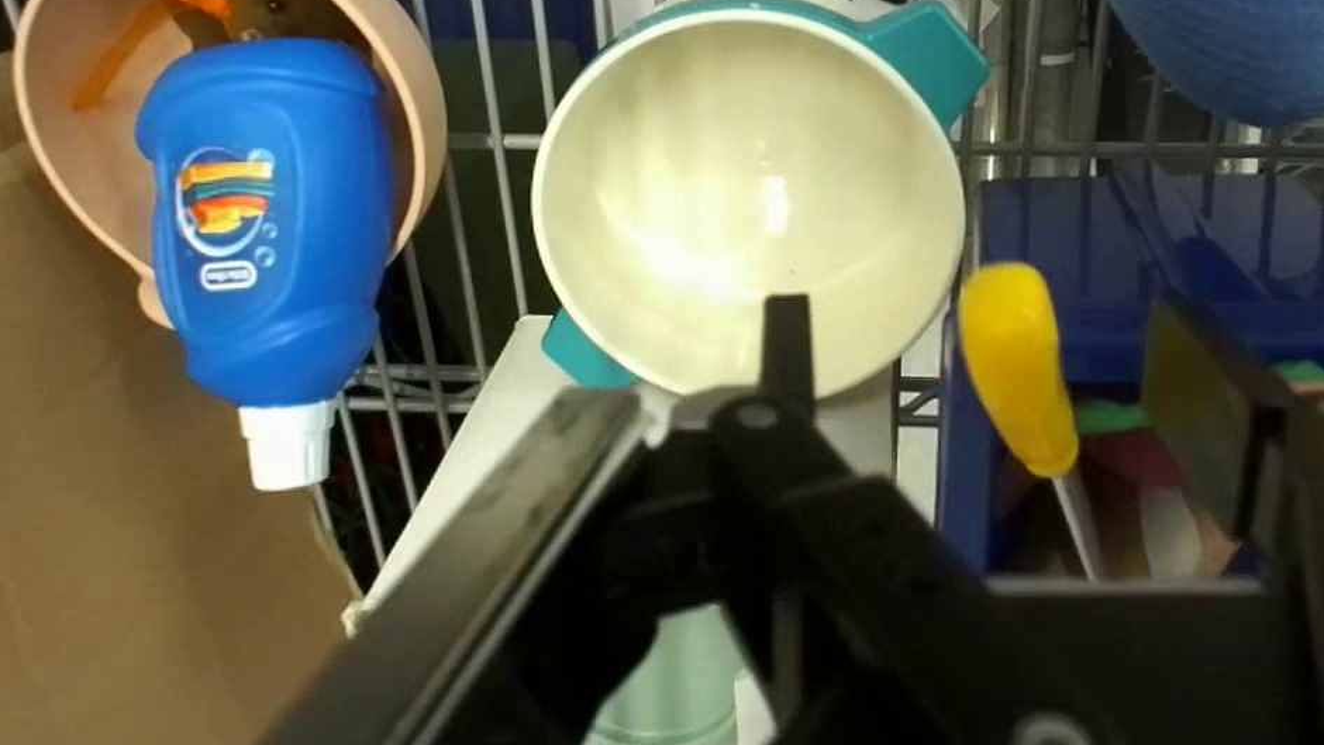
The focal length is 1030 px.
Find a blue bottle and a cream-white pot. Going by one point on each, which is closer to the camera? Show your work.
Blue bottle: at (278, 223), depth ≈ 28.0 cm
Cream-white pot: at (754, 179), depth ≈ 31.9 cm
Depths: 28.0 < 31.9
Answer: blue bottle
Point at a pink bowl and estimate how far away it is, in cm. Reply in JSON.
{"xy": [65, 110], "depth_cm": 31.1}
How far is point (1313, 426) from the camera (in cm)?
12.2
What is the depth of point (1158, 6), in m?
0.273
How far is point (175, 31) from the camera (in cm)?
31.5
